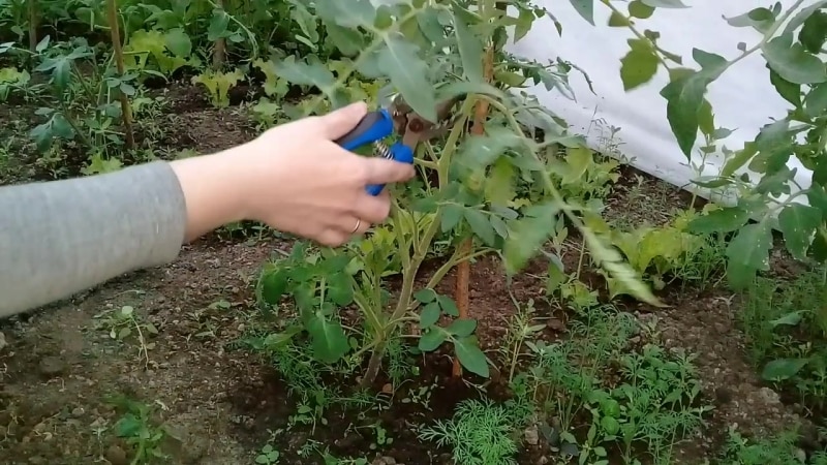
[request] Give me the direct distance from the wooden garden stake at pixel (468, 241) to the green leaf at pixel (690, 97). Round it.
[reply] about 0.36 meters
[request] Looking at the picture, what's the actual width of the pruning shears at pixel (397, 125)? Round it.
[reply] about 0.06 meters
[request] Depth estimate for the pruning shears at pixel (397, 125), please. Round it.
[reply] about 1.30 meters
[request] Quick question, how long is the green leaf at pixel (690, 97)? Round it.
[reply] about 0.09 meters
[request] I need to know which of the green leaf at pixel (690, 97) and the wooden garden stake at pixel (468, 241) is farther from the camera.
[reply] the wooden garden stake
